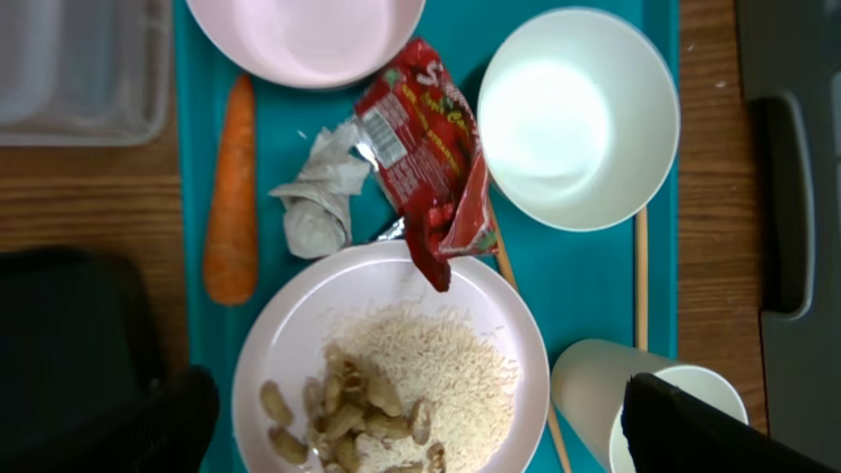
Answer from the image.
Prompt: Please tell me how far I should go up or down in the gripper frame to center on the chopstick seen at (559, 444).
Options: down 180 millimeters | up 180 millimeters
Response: down 180 millimeters

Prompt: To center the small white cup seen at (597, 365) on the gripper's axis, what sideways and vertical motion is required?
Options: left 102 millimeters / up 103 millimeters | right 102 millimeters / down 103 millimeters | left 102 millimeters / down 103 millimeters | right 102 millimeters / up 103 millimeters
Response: right 102 millimeters / down 103 millimeters

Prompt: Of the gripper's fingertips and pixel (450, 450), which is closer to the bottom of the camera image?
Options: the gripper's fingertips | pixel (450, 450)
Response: pixel (450, 450)

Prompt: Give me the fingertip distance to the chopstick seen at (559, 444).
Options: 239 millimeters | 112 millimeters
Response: 239 millimeters

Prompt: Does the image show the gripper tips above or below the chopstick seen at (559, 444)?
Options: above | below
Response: above

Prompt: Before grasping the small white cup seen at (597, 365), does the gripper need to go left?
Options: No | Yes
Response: No

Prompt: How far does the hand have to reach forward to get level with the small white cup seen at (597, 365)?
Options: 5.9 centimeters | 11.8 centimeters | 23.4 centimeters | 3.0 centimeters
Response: 11.8 centimeters

